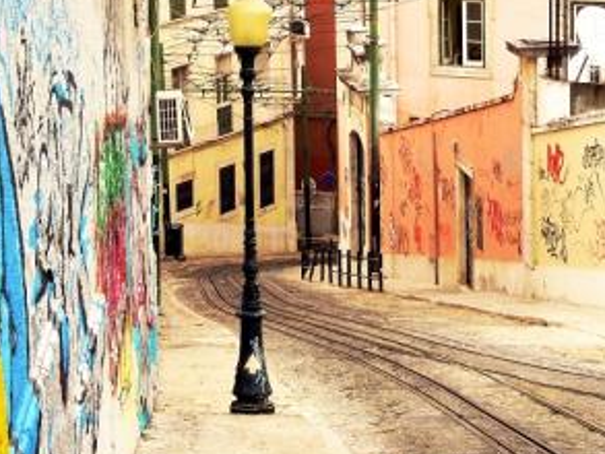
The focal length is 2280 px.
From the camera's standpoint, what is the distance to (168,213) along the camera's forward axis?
61060 millimetres

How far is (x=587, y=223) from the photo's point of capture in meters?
34.7

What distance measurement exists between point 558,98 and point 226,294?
39.6 feet

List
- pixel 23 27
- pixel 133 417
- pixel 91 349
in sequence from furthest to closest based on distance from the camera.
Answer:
pixel 133 417 → pixel 91 349 → pixel 23 27

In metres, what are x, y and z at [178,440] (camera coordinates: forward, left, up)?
(17.28, 0.93, -1.61)

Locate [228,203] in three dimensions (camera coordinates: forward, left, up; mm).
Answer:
(64989, 2109, 676)

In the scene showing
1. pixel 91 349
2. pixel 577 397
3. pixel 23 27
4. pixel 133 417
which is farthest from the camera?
pixel 577 397

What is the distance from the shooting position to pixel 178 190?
6294 cm

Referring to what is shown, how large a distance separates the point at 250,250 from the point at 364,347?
9173 mm

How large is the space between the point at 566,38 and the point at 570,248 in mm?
9561

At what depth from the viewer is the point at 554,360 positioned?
25117 millimetres

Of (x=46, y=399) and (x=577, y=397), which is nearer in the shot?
(x=46, y=399)

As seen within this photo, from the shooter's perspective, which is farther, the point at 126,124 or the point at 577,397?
the point at 577,397

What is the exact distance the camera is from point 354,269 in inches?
2180

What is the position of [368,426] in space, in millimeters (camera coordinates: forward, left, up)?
(19795, -573, -1723)

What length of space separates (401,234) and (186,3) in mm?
13027

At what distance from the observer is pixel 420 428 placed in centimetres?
1932

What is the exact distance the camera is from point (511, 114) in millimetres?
39023

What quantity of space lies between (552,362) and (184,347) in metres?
5.69

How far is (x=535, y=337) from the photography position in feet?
93.5

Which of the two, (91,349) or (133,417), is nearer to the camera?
(91,349)

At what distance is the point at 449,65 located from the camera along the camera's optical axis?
49692mm

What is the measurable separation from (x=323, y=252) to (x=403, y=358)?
33680mm
